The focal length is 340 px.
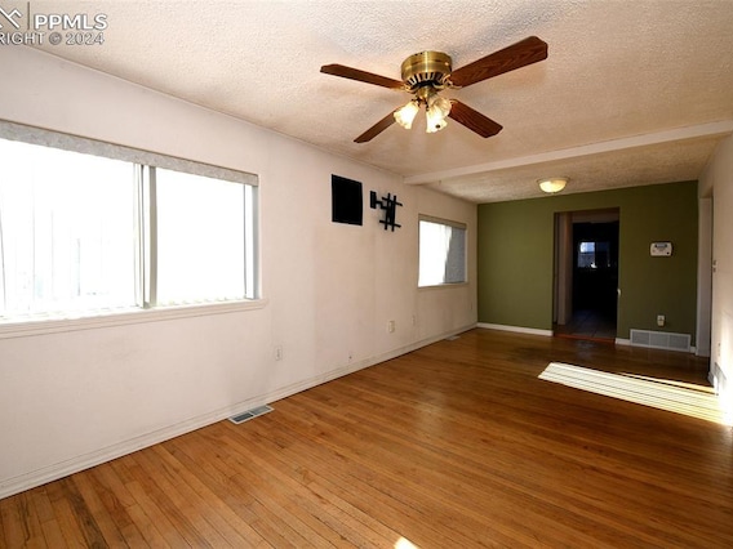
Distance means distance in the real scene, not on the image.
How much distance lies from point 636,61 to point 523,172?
246 cm

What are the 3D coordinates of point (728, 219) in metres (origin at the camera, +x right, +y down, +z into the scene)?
(3.17, -0.48, 3.07)

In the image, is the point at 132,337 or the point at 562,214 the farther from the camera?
the point at 562,214

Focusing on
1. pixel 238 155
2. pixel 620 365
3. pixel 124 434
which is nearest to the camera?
pixel 124 434

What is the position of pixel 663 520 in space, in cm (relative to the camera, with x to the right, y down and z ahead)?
(150, 124, 176)

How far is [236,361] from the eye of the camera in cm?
294

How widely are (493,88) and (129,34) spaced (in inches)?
88.0

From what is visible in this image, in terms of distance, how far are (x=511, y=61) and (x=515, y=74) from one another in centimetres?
71

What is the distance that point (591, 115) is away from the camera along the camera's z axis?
2845 mm

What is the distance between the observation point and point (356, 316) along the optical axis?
4.15 metres

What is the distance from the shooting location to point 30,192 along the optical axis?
199cm

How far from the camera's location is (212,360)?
2777 mm

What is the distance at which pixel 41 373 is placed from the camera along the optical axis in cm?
197

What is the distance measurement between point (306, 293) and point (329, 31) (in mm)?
2313

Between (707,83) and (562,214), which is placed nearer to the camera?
(707,83)

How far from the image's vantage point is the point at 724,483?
2062mm

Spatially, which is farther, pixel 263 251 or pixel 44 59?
pixel 263 251

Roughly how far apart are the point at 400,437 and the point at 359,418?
1.45ft

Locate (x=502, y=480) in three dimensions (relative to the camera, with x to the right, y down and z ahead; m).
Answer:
(0.82, 1.25, 2.09)

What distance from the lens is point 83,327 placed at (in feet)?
6.94

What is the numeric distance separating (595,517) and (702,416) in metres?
2.04

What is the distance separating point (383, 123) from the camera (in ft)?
7.80

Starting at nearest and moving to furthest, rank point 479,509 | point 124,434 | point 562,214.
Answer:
point 479,509
point 124,434
point 562,214
